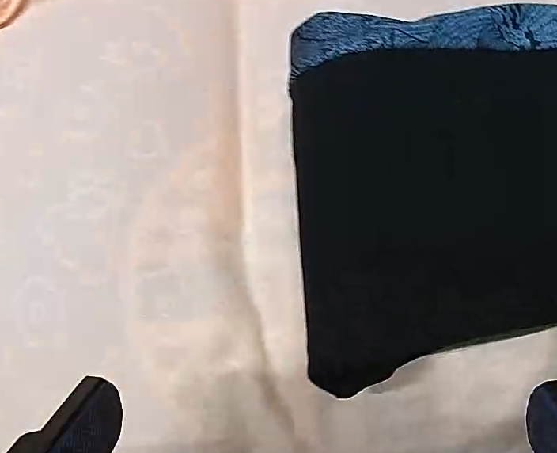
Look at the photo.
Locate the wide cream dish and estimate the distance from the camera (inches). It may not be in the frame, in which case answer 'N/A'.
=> N/A
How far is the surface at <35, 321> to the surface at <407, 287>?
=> 10.5 inches
